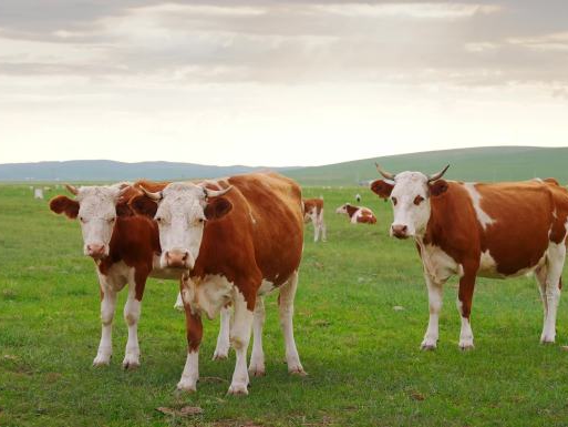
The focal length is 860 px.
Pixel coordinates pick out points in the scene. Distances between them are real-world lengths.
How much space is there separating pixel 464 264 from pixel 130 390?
575 centimetres

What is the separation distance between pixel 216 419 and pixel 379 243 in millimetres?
25697

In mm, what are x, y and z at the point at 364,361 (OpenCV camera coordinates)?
(1152, 2099, 12252)

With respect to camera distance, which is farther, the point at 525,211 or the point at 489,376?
the point at 525,211

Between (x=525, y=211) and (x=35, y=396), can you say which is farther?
(x=525, y=211)

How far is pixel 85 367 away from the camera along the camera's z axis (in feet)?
37.5

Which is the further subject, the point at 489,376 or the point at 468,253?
the point at 468,253

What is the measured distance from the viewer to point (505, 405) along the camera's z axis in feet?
32.1

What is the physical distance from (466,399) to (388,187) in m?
4.81

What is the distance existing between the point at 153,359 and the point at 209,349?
3.77 feet

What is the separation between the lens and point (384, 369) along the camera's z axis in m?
11.6

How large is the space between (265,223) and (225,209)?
120cm

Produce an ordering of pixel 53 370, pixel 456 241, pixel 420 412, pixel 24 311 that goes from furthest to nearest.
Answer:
1. pixel 24 311
2. pixel 456 241
3. pixel 53 370
4. pixel 420 412

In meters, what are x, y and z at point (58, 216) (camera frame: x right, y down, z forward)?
(-13.67, 0.20, 52.27)

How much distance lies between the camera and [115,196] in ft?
37.5

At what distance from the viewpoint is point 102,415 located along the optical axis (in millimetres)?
9251

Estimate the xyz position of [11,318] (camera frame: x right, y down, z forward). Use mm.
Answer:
(-4750, 1835, 15067)

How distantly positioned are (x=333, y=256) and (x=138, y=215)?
1860 cm

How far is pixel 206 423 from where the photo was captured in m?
8.99

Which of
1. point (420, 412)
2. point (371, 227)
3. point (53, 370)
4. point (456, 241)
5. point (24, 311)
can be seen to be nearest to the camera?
point (420, 412)

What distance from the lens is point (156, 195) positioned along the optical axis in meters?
9.96

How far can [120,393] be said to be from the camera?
10.1m

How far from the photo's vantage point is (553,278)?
14570 millimetres
